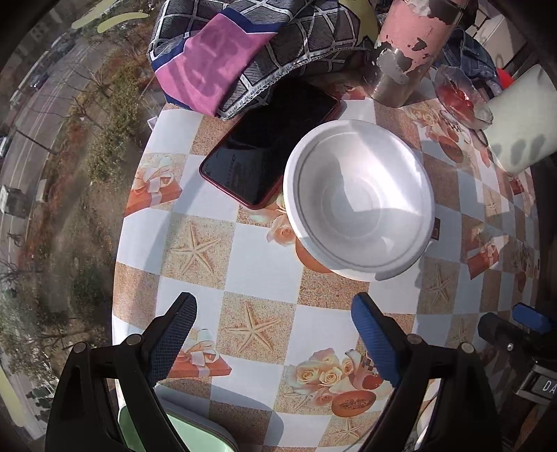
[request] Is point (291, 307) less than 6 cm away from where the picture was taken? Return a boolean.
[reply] False
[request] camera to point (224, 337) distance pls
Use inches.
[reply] 6.0 in.
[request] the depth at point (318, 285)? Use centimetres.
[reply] 15.7 cm.
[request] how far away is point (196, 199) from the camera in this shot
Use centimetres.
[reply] 16.7 cm.
